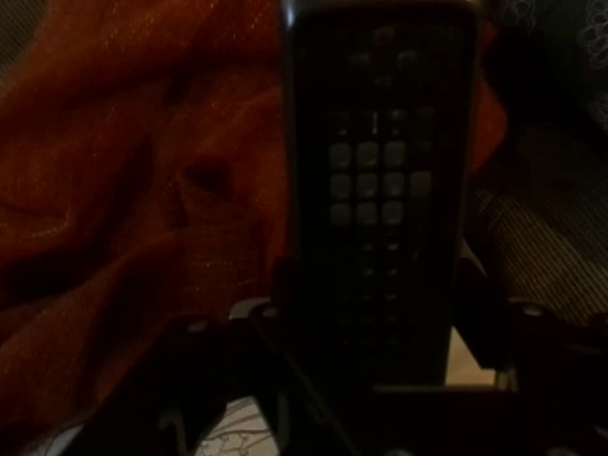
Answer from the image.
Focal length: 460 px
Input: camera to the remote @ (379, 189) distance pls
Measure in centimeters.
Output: About 12.8 cm.
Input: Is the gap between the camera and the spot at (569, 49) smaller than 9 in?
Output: No.
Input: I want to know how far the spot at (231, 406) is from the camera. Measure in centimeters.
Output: About 30.4 cm.
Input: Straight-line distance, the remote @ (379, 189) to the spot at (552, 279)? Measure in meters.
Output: About 0.410 m.
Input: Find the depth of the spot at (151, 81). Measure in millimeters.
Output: About 307 mm.
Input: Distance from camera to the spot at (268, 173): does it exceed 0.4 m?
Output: No.
